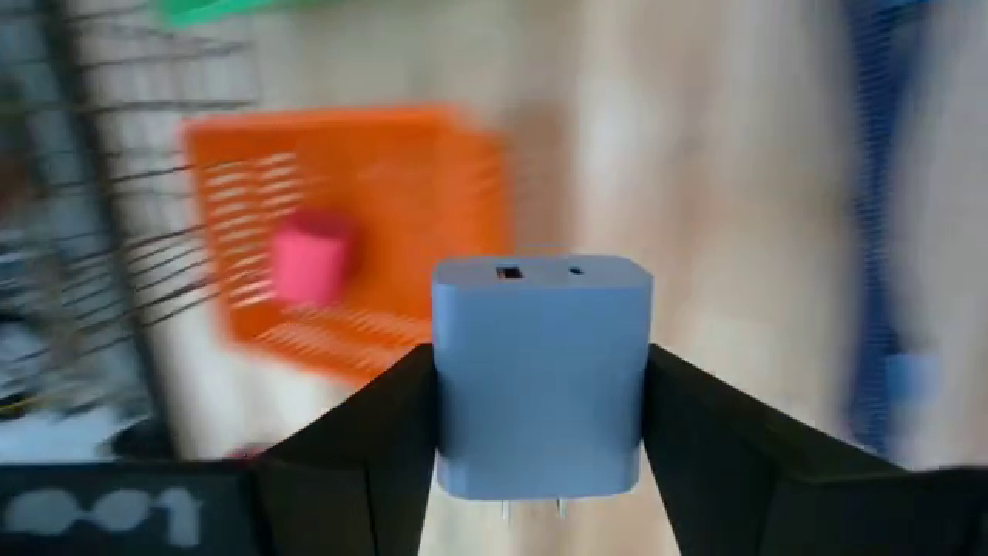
### Suppose the pink plug charger at (314, 233) gets bumped leftward in the photo. Does that move it toward the centre?
no

### Which direction, left or right from the camera's perspective, does the blue-grey charger block at (541, 318) travel if someone pushes it directly away from the pink plug charger at (314, 233)?
right

### If a function returns true when its first argument is farther from the camera, does `check(the pink plug charger at (314, 233), the blue-grey charger block at (541, 318))` return true?
yes

### Pushing a blind up over this picture from the bottom, which disappears first: the blue-grey charger block at (541, 318) or the pink plug charger at (314, 233)?
the blue-grey charger block

